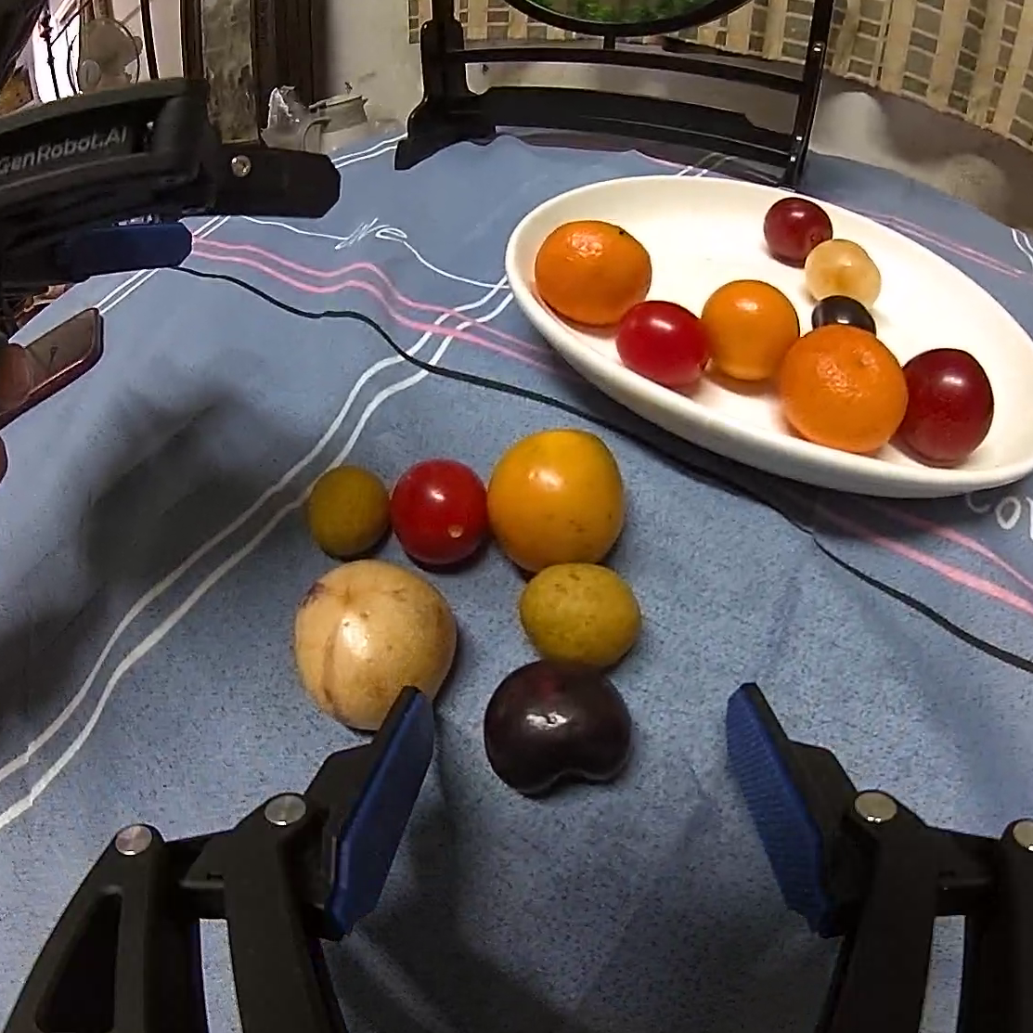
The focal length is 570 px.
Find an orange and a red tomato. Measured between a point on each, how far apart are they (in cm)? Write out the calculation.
Orange: pixel (555, 499), depth: about 13.6 cm
Red tomato: pixel (439, 513), depth: about 14.4 cm
Gap in the image plane: about 3.1 cm
Depth gap = 14.4 - 13.6 = 0.8 cm
Total distance = sqrt(gap in the image plane^2 + depth gap^2) = sqrt(3.1^2 + 0.8^2) = 3.2 cm
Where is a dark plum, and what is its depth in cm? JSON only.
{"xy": [560, 729], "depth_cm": 10.9}
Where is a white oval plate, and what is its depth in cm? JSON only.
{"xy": [945, 479], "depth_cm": 13.7}
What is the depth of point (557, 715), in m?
0.110
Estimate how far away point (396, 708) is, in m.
0.103
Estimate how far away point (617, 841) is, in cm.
11.3
